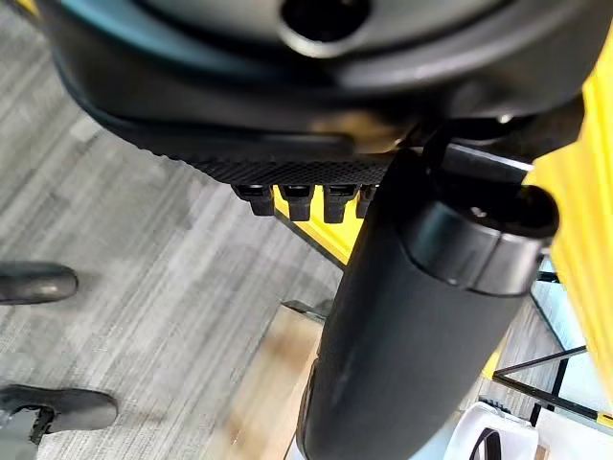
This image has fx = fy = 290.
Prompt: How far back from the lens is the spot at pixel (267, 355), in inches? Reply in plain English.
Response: From where the picture was taken, the spot at pixel (267, 355) is about 26 in away.

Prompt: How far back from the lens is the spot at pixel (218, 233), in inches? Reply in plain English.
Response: From where the picture was taken, the spot at pixel (218, 233) is about 25 in away.

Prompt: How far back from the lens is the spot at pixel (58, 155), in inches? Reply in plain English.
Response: From where the picture was taken, the spot at pixel (58, 155) is about 20 in away.

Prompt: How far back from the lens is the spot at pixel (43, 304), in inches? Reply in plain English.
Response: From where the picture was taken, the spot at pixel (43, 304) is about 19 in away.

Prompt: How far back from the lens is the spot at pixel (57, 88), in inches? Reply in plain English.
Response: From where the picture was taken, the spot at pixel (57, 88) is about 19 in away.

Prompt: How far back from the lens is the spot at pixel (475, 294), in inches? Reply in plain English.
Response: From where the picture was taken, the spot at pixel (475, 294) is about 3 in away.

